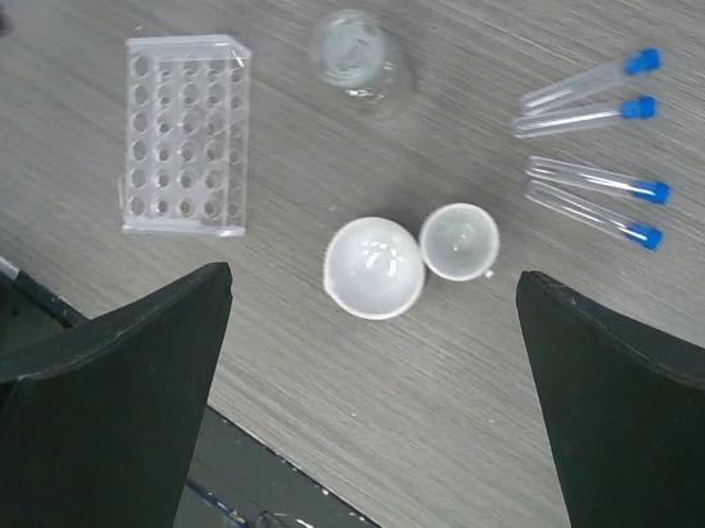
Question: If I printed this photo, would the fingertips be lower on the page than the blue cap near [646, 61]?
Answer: yes

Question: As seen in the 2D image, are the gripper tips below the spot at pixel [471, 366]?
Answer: no

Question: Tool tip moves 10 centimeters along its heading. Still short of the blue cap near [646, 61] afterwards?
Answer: yes

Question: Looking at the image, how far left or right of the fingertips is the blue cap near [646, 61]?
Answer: right by 16.1 centimeters

